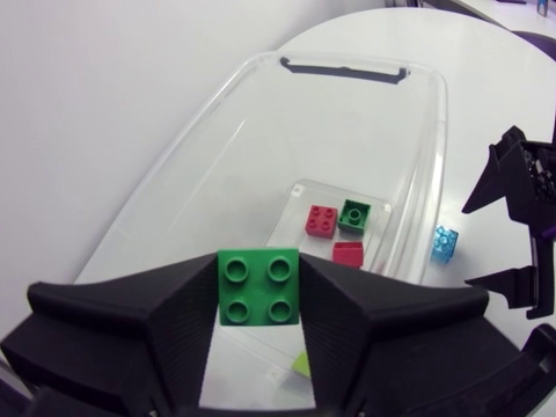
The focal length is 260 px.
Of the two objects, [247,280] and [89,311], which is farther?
[247,280]

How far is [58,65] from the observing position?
23.1 cm

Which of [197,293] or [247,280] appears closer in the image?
[197,293]

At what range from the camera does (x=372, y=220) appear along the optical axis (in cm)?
30.3

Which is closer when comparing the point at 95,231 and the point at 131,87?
the point at 131,87

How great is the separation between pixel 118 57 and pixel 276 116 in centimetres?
28.4

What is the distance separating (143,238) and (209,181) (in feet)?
0.250

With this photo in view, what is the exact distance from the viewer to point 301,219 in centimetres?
33.1

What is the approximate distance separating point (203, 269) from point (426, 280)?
0.856 feet

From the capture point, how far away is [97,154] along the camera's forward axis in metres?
0.352

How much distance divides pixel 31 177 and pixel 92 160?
0.112 metres

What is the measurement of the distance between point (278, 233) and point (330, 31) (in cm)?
56.7

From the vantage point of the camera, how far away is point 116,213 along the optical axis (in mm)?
421

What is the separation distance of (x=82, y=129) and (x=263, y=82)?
29.5 cm

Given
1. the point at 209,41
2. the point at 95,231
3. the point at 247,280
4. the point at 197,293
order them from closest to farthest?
the point at 197,293, the point at 247,280, the point at 95,231, the point at 209,41

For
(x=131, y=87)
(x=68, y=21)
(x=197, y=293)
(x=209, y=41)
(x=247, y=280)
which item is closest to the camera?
(x=197, y=293)

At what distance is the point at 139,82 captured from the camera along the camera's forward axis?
1.182 ft

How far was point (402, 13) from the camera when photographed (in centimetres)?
56.2

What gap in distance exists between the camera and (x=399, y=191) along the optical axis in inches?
12.31

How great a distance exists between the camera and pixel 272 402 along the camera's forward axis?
227mm

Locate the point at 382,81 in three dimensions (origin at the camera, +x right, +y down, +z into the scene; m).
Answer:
(0.093, -0.107, 0.196)

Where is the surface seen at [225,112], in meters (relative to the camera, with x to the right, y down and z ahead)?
(-0.046, -0.084, 0.218)

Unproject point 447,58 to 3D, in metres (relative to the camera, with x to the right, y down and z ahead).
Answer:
(0.383, -0.316, 0.418)
